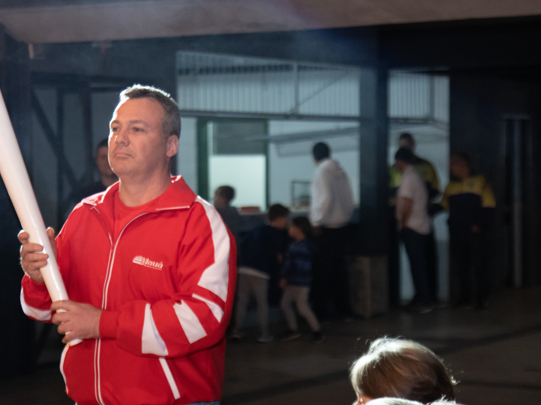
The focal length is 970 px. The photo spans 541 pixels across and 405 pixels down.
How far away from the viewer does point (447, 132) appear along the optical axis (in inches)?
502

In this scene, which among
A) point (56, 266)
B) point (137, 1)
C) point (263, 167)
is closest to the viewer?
point (56, 266)

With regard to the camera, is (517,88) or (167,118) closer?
(167,118)

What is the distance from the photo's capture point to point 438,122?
503 inches

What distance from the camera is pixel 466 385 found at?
7021mm

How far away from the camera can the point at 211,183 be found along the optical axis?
11160 millimetres

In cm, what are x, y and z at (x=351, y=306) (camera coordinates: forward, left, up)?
(1073, -90, -115)

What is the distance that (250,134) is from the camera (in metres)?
11.8

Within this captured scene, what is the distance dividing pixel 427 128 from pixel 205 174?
3254mm

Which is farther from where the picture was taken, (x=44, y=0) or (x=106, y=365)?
(x=44, y=0)

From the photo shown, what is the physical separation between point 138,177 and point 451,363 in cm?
586

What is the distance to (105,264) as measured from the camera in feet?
7.93

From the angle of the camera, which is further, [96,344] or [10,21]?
[10,21]

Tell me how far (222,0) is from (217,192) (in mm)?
3464

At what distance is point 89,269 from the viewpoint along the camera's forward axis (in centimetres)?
245

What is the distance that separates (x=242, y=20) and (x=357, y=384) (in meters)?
4.29

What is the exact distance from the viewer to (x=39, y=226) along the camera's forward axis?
90.0 inches

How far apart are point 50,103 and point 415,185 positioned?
4.51 metres

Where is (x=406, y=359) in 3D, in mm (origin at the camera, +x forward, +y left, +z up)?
(2316, -322, -374)

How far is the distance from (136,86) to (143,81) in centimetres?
611

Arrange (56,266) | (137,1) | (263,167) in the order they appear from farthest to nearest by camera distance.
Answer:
1. (263,167)
2. (137,1)
3. (56,266)

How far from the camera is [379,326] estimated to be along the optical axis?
10.0 meters

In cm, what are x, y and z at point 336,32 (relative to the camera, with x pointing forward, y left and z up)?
(1104, -74, 192)
